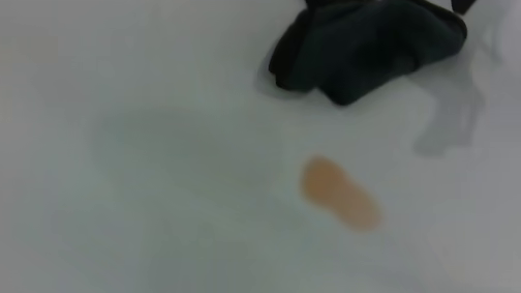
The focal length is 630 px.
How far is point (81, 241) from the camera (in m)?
0.300
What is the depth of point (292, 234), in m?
0.322
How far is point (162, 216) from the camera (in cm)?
31.5
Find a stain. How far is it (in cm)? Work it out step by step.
Location: (329, 187)
Endpoints: (304, 169), (380, 220)
Apparent size = sqrt((380 - 304)^2 + (220 - 169)^2) = 92 px
Physical size ≈ 4.9 cm
Distance from the camera = focal length * physical size / apparent size = 630 * 4.9 / 92 = 33.6 cm
